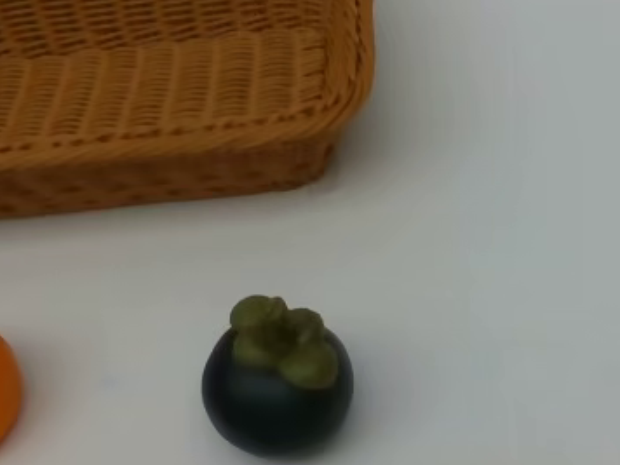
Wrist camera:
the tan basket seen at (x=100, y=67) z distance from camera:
682 mm
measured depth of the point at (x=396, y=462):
435 mm
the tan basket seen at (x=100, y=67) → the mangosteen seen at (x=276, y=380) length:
339 mm
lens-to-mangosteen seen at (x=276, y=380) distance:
410 mm
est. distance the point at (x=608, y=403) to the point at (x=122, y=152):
247 mm
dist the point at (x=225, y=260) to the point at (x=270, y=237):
26 mm
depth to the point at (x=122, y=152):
504 mm
